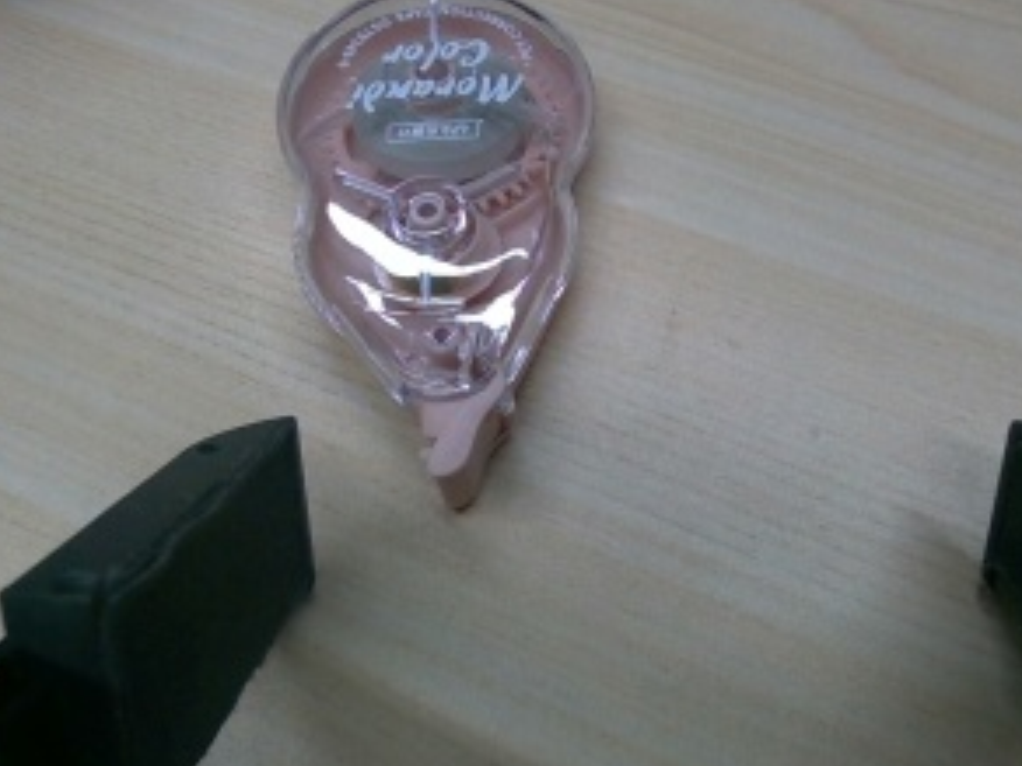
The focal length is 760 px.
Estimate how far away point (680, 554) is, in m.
0.105
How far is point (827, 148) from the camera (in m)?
0.138
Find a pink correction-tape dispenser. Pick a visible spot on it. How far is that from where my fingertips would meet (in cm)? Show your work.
Where the fingertips would meet: pixel (639, 446), depth: about 11.2 cm
Pink correction-tape dispenser: pixel (435, 106), depth: about 12.3 cm
Ahead = object depth - fingertip depth = 12.3 - 11.2 = 1.1 cm
Right of the fingertips: about -3.2 cm
Down from the fingertips: about -5.4 cm
Straight-line distance = sqrt(ahead^2 + right^2 + down^2) = sqrt(1.1^2 + (-3.2)^2 + (-5.4)^2) = 6.4 cm
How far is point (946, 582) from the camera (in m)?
0.104
